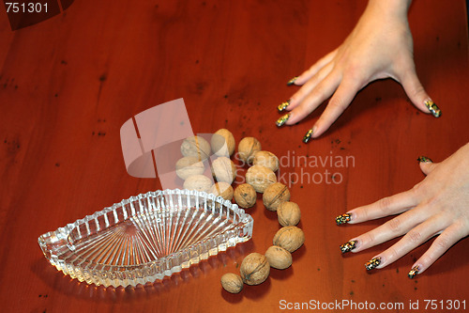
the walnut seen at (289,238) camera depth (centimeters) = 105.5
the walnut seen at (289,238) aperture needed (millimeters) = 35
